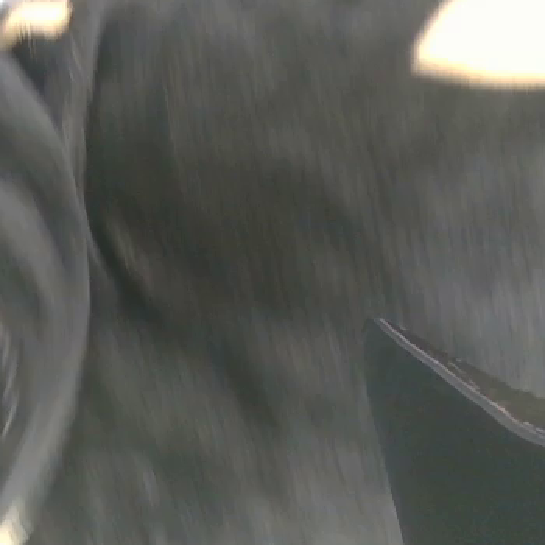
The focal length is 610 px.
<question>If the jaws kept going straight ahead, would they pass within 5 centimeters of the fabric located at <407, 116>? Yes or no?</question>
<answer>no</answer>
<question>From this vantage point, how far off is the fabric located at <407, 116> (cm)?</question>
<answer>20.7</answer>
